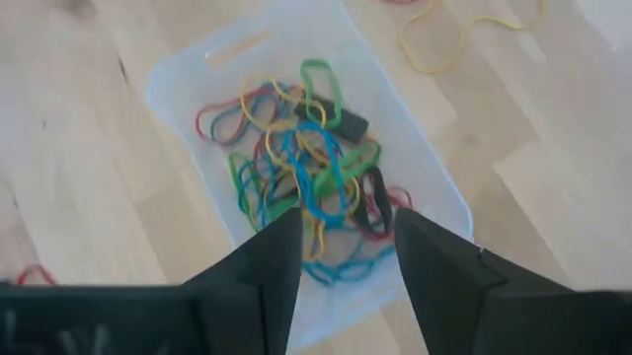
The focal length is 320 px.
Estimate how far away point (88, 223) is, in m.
0.27
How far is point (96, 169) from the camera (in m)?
0.28
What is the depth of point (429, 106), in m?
0.28
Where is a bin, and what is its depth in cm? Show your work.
Position in the image: (197, 68)
Edge pixels: (232, 24), (392, 300)
Size in pixels = √((392 - 232)² + (300 - 24)²) = 319 px
True size ≈ 28.0 cm
Depth = focal length · true size / size in pixels = 320 · 28.0 / 319 = 28.1 cm
